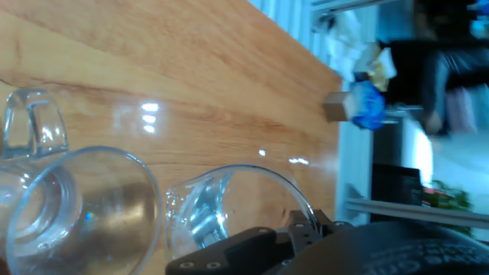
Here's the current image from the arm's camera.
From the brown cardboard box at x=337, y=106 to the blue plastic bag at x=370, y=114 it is 22.9 cm.
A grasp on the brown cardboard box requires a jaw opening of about 7.0 cm.
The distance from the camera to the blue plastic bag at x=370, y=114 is 93.1 cm.
